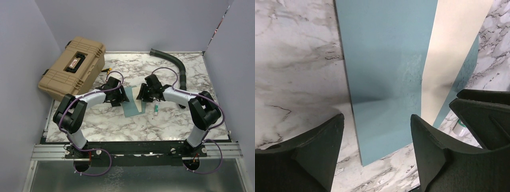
The distance from the fingertips to the flat teal paper envelope located at (382, 59) is 0.05 metres.
